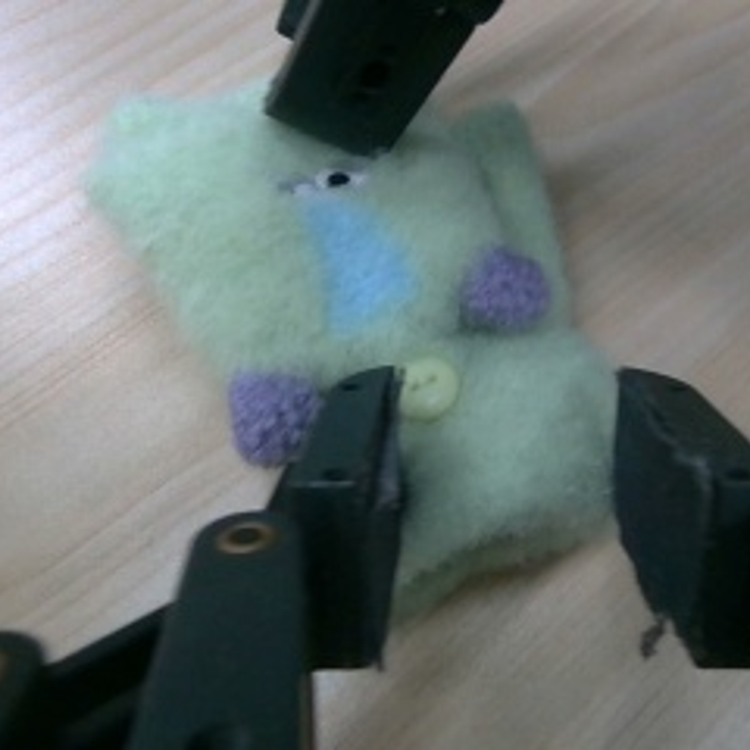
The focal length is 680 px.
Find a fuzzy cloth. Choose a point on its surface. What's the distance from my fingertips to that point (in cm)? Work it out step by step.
Where the fingertips would meet: at (511, 420), depth ≈ 11.4 cm
Fuzzy cloth: at (339, 264), depth ≈ 11.6 cm
Ahead = object depth − fingertip depth = 11.6 − 11.4 = 0.2 cm
Right of the fingertips ≈ -2.9 cm
Down from the fingertips ≈ -2.7 cm
Distance = √(ahead² + right² + down²) = √(0.2² + (-2.9)² + (-2.7)²) = 4.0 cm
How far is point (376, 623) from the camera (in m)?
0.07
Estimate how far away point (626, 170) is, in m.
0.15
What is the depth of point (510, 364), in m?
0.12
